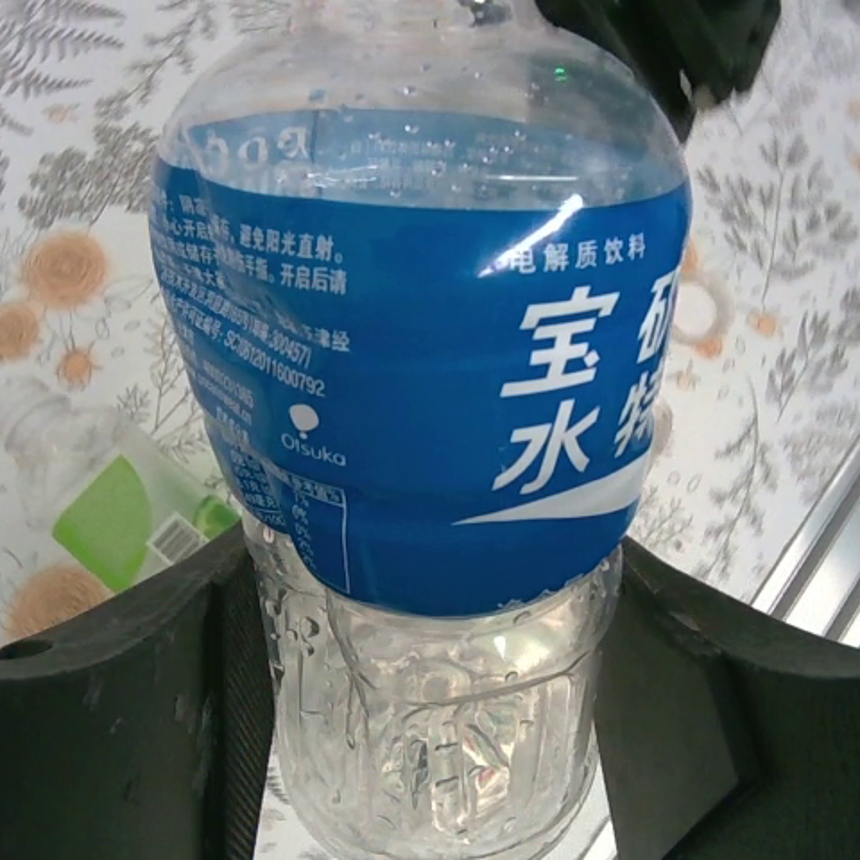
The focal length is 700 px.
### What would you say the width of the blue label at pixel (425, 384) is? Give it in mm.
Approximately 55 mm.

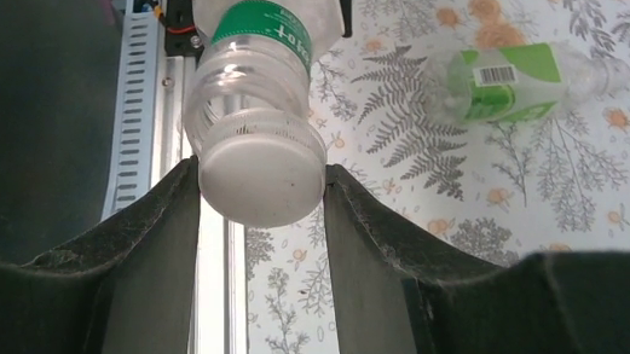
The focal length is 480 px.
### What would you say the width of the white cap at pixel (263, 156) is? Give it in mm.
Approximately 36 mm.

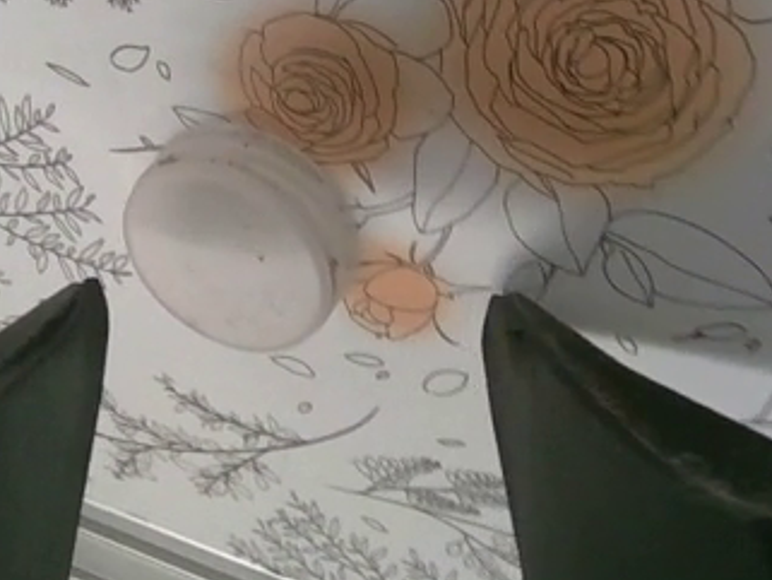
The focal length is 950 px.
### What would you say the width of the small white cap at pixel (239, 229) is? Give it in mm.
Approximately 40 mm.

